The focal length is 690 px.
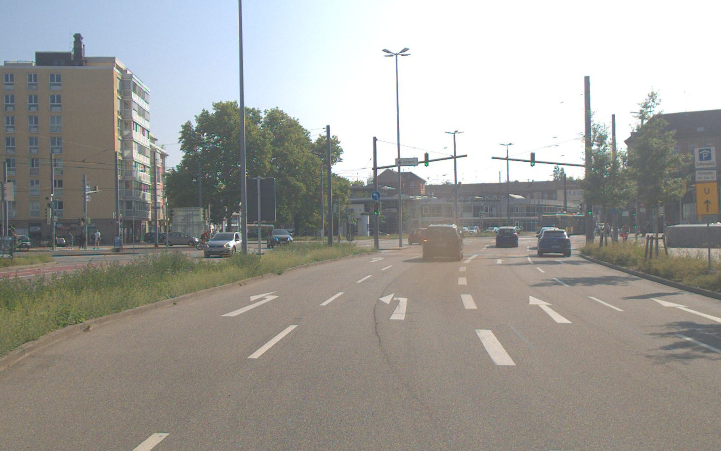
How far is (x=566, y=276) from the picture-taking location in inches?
900

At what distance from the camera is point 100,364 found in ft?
25.1

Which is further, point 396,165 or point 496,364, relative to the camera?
point 396,165

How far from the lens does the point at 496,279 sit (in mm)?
21296

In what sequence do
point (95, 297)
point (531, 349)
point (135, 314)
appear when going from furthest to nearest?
point (135, 314), point (95, 297), point (531, 349)

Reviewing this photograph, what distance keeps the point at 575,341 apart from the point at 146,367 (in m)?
5.79

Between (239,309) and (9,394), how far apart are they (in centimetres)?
682

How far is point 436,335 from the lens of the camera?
10.1 meters

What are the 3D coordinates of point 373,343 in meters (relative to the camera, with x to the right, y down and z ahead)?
(0.17, 1.51, 9.18)

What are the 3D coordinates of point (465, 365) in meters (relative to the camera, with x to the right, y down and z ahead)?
(1.21, 1.53, 7.86)

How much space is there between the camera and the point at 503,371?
7.58 meters

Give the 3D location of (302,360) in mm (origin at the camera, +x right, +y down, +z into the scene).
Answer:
(-680, 1514, 8078)

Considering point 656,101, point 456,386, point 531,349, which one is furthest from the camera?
point 656,101

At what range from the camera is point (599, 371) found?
24.8 feet

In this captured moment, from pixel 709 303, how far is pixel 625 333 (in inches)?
215

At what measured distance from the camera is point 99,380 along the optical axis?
690 cm

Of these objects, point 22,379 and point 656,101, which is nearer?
point 22,379

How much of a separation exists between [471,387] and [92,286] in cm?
802

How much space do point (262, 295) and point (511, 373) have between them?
363 inches

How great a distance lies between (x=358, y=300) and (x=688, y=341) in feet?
23.2

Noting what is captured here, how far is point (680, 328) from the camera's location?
35.9 ft

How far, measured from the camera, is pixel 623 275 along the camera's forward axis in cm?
2318

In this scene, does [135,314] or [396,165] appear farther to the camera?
[396,165]
